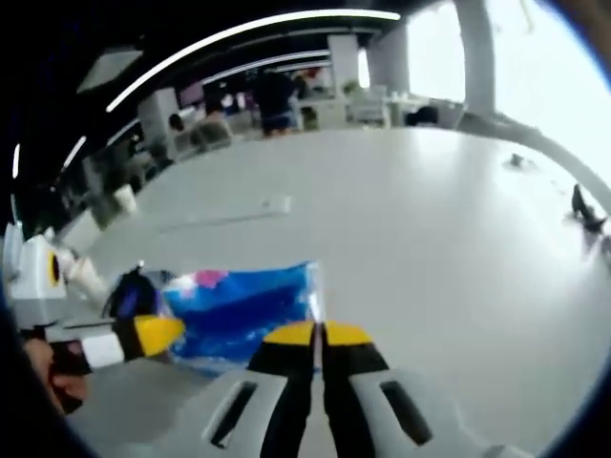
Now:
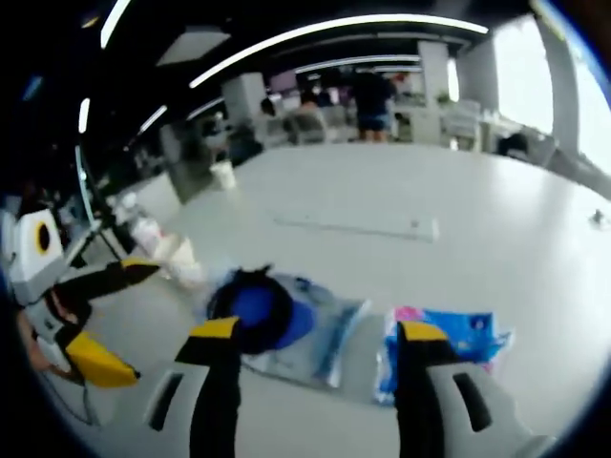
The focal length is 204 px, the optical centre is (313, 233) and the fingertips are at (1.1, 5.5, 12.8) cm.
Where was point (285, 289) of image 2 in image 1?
[152, 282]
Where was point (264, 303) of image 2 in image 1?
[136, 298]
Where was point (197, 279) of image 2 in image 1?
[101, 290]
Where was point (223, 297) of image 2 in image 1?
[115, 300]
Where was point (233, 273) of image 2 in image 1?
[120, 278]
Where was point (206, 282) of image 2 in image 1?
[108, 293]
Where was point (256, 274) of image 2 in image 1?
[131, 274]
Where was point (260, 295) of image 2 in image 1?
[135, 291]
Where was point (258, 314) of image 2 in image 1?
[131, 307]
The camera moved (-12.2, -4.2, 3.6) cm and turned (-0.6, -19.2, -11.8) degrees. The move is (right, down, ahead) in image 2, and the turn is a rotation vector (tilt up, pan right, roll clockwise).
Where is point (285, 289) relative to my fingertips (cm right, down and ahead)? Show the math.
Same point in image 1: (152, 282)
Lens distortion: too large to triangulate
Depth by eye ~ 23.5 cm
Right of the camera ~ -3.3 cm
Down from the camera ~ 6.8 cm
From the fingertips = (right, down, depth) - fingertips = (-3.3, 6.8, 23.5) - (1.1, 5.5, 12.8) = (-4.4, 1.3, 10.7) cm
If I closed now, would that point be between the fingertips? no
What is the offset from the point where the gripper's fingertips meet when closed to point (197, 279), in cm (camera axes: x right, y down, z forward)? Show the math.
Same point in image 1: (101, 290)
Lens distortion: significant, but it mostly cancels in the depth
Without the rotation = (101, 290) rotated by (0.6, 19.2, 11.8) degrees = (205, 247)
Disparity in y = 247 - 279 = -32 px
Pixels from centre = 247 - 233 = 14 px
Depth = (focal length * move down - pixels from centre * move ahead) / disparity = (204 * (-4.2) - 14 * 3.6) / (-32) = (-856.8 - 50.4) / (-32) = -907.2 / (-32) = 28.4 cm
Right of the camera ~ -18.8 cm
Down from the camera ~ 7.4 cm
From the fingertips = (right, down, depth) - fingertips = (-18.8, 7.4, 28.4) - (1.1, 5.5, 12.8) = (-19.9, 1.9, 15.6) cm
If I closed now, would that point be between the fingertips? no
